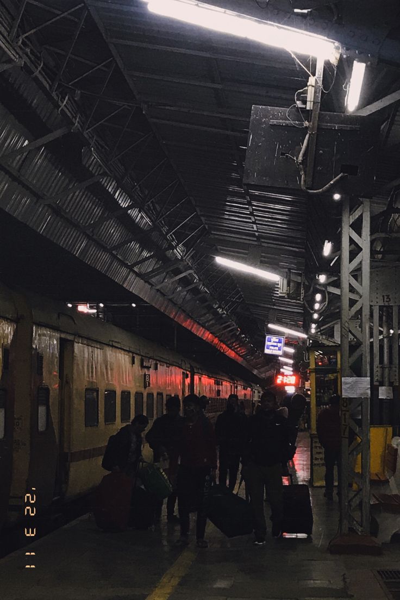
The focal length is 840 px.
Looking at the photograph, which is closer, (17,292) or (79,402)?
(17,292)

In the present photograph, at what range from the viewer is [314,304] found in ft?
64.8

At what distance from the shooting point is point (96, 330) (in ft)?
46.9

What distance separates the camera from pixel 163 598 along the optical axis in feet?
25.1

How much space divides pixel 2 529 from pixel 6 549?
1.02 meters

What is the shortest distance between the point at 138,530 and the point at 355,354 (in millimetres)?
3981

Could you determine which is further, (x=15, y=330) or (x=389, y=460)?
(x=389, y=460)

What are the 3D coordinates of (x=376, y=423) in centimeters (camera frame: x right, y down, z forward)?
(342, 239, 1627)

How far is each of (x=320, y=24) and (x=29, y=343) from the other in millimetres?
5524

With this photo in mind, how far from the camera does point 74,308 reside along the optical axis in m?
13.5

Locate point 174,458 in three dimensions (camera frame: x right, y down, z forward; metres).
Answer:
(-0.40, 2.54, 13.41)

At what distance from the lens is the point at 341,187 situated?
9.30 metres

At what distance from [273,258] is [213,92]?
26.3ft

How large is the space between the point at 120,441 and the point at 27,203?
3.81 m

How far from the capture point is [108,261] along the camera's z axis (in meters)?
17.2

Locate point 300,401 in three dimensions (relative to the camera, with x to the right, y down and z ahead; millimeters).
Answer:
(2107, 2130, 17672)

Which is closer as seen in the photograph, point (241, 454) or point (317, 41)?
point (317, 41)

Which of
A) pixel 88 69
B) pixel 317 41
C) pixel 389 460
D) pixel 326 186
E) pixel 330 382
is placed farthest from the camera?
pixel 330 382

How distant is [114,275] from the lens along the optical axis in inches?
707

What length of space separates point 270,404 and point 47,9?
5.49 metres

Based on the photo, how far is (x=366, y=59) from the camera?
739 centimetres

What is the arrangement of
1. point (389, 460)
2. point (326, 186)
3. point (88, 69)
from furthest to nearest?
point (389, 460)
point (88, 69)
point (326, 186)

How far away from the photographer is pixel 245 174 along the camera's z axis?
9.20 metres
